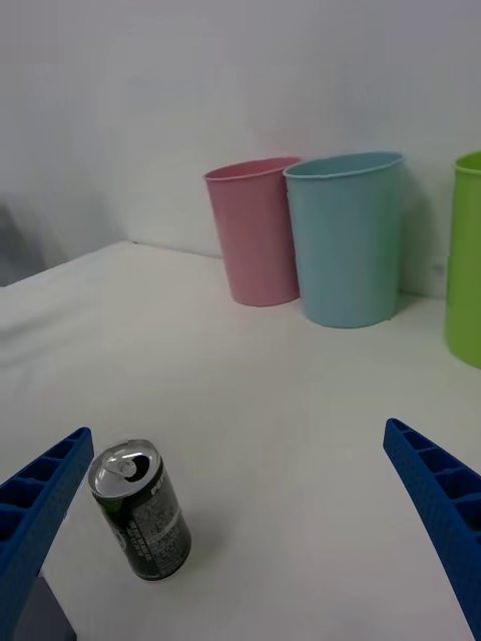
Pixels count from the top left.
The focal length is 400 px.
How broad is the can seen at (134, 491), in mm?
48 mm.

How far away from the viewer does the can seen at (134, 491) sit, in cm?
26.0 cm.

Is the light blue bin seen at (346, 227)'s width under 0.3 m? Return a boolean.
True

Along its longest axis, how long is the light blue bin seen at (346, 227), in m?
0.263 m.

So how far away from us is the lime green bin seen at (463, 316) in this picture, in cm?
45.1 cm.

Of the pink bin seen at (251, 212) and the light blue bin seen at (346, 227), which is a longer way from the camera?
The pink bin.

